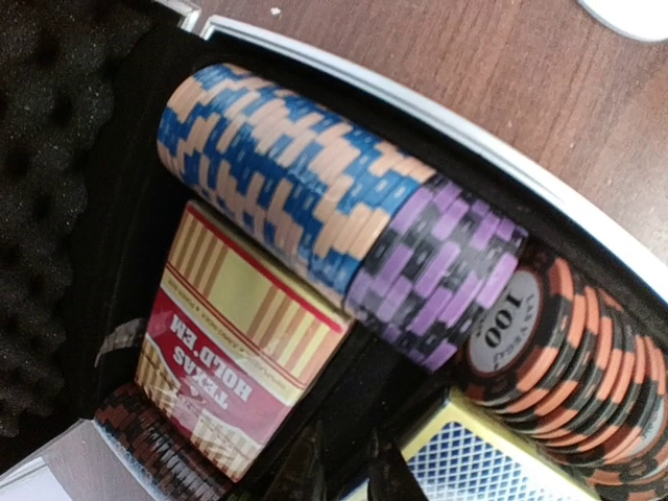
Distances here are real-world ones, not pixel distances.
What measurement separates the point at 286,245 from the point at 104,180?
0.076 meters

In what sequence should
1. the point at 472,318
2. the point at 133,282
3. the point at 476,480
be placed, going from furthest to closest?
1. the point at 133,282
2. the point at 476,480
3. the point at 472,318

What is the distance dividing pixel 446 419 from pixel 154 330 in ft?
0.350

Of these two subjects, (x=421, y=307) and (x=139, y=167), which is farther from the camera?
(x=139, y=167)

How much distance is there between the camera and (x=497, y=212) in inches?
2.76

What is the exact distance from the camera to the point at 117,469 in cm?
21.2

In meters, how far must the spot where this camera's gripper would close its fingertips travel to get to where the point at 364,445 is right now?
0.024

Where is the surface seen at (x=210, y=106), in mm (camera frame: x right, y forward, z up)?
(-33, 77, 38)

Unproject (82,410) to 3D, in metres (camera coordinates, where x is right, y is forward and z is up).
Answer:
(-0.135, 0.137, -0.078)

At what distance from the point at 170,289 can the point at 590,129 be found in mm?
146

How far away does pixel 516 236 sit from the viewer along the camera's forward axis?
6.5 centimetres

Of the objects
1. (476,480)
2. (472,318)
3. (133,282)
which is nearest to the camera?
(472,318)

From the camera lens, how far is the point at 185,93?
0.079 meters

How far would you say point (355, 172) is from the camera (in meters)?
0.068

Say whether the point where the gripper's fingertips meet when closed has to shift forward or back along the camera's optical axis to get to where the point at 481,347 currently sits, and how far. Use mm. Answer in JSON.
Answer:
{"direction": "back", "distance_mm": 18}

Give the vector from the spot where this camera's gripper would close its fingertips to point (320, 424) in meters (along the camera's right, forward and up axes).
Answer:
(-0.009, 0.025, -0.006)

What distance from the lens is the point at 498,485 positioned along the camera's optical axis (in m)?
0.079

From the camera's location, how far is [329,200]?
0.223ft

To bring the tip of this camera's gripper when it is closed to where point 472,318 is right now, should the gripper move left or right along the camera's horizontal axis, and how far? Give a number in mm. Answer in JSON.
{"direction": "right", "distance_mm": 23}

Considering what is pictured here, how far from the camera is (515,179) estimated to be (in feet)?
0.216

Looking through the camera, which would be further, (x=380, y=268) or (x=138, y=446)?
(x=138, y=446)

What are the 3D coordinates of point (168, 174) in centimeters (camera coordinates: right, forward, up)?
(-5.4, 9.8, 2.7)

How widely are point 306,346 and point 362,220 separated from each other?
1.78 inches

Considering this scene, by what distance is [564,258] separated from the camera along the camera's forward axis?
6.6cm

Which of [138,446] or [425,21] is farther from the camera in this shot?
[138,446]

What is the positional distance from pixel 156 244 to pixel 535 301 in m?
0.113

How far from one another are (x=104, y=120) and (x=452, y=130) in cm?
10.5
